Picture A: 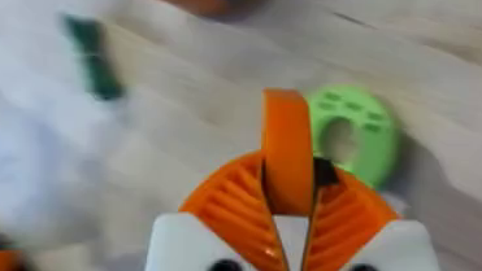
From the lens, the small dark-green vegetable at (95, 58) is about fifty-one centimetres away.
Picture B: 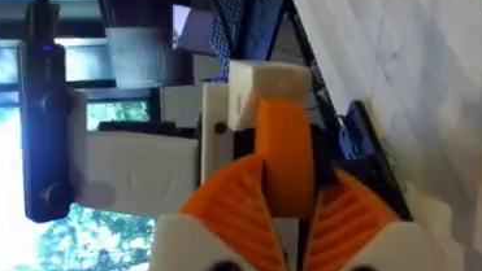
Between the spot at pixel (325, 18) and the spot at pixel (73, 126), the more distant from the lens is the spot at pixel (325, 18).
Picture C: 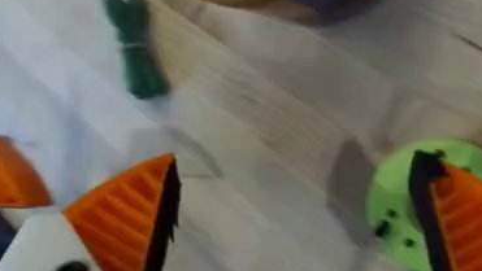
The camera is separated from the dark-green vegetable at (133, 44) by forty-one centimetres.
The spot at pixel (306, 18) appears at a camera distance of thirty-five centimetres.
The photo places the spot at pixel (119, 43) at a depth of forty-five centimetres.
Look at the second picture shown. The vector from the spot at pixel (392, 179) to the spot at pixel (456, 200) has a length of ten centimetres.
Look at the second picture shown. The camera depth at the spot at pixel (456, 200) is thirty-five centimetres.
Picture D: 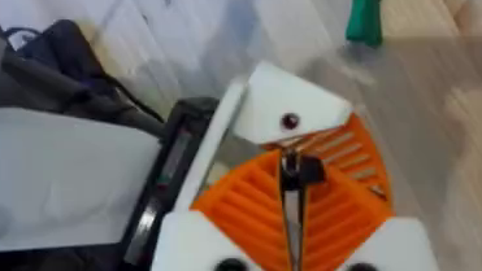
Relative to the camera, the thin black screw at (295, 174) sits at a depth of eighteen centimetres.
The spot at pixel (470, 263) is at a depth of thirty-nine centimetres.
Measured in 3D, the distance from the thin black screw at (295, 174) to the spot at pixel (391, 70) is twenty-four centimetres.
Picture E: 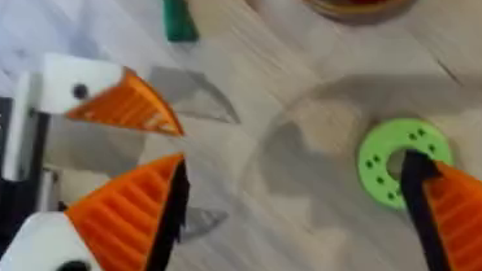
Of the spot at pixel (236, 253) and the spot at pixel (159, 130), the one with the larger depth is the spot at pixel (236, 253).
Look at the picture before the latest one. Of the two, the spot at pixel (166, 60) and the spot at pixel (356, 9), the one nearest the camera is the spot at pixel (356, 9).
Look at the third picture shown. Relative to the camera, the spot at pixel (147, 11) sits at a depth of forty-three centimetres.
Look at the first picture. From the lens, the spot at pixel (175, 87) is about forty-seven centimetres away.
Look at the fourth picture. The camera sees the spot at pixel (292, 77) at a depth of twenty-three centimetres.
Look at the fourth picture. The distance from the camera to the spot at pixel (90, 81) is forty-five centimetres.
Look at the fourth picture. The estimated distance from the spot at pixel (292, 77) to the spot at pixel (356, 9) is sixteen centimetres.
